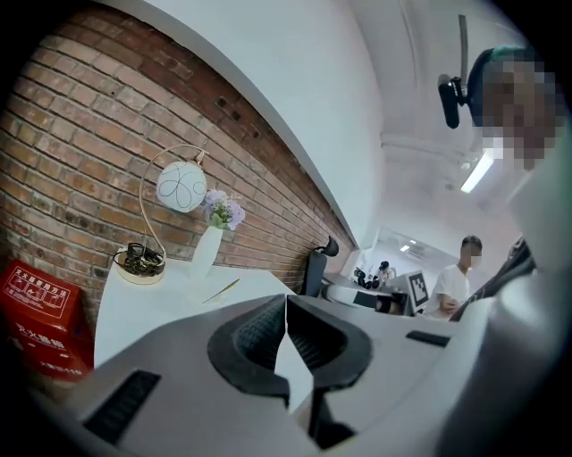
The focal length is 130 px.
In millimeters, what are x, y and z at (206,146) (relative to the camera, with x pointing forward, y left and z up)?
(414, 293, 304)

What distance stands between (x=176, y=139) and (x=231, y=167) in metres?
0.23

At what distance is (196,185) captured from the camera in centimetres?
28.7

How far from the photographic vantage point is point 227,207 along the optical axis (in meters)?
0.39

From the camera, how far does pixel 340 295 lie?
0.592ft

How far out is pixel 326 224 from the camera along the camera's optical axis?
136.3 cm

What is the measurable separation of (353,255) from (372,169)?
200.2 centimetres

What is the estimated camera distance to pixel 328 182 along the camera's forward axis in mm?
825

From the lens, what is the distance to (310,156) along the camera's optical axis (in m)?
0.62

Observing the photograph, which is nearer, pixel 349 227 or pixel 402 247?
pixel 349 227

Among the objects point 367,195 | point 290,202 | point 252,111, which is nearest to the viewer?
point 252,111

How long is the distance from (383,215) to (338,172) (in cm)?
267.1

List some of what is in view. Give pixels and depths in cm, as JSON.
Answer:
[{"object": "spoon", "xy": [221, 292], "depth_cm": 43.6}]

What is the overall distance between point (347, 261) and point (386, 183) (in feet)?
7.08

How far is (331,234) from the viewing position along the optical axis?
155.2 centimetres

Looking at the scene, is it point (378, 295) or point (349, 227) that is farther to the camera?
point (349, 227)

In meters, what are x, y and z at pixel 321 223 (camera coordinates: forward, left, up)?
(1.269, -0.338, 0.047)

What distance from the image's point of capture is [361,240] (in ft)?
8.46
